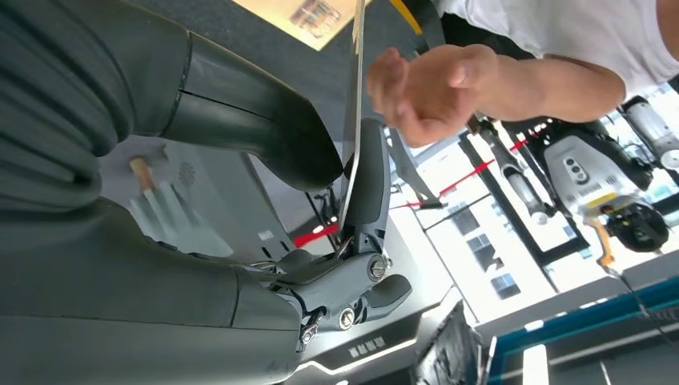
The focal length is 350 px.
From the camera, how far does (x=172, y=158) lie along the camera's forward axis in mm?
1325

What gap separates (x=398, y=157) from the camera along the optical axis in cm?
368.4

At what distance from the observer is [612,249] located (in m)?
1.548

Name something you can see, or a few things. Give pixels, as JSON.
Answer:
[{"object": "thin card", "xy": [354, 121]}]
